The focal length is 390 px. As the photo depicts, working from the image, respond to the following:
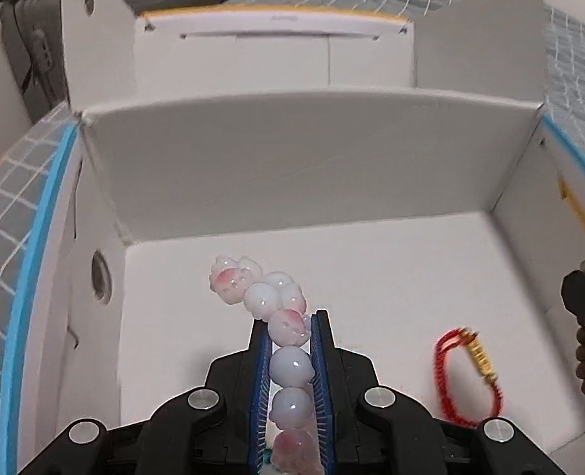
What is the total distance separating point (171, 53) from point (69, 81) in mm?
233

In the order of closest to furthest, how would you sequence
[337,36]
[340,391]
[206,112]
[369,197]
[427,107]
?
1. [340,391]
2. [206,112]
3. [427,107]
4. [369,197]
5. [337,36]

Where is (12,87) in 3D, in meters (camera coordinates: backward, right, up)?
(-0.618, -0.597, 0.320)

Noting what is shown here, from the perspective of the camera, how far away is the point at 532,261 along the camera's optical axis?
0.921 feet

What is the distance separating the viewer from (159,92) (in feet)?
1.300

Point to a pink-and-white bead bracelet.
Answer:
[290,369]

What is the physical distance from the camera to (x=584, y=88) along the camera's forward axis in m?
0.621

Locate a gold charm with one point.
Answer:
(479, 356)

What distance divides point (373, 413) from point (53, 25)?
26.51 inches

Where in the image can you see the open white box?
(304, 149)

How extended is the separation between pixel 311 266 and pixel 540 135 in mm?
212

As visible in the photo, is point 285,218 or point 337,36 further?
point 337,36

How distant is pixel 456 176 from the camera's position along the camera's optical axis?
29.0 cm

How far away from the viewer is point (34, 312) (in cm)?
12.6

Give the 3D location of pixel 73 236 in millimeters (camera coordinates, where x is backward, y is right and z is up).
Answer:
(-177, -113, 0)

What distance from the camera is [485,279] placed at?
0.934ft

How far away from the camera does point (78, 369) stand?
0.536ft

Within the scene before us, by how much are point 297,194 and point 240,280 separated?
0.524 ft

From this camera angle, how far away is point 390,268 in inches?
11.29

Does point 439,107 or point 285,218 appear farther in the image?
point 285,218
